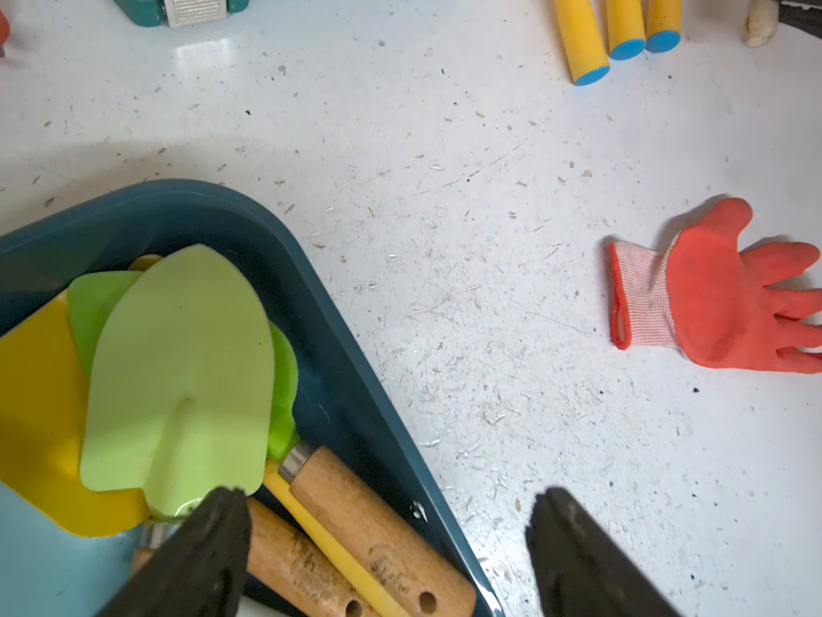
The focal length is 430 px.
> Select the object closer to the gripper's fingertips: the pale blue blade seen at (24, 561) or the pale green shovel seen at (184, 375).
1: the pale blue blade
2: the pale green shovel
2
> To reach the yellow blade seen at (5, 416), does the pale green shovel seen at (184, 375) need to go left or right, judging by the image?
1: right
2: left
2
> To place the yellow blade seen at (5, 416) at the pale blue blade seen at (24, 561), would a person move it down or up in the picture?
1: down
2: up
1
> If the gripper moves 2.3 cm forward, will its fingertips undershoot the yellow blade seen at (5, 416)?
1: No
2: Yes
2
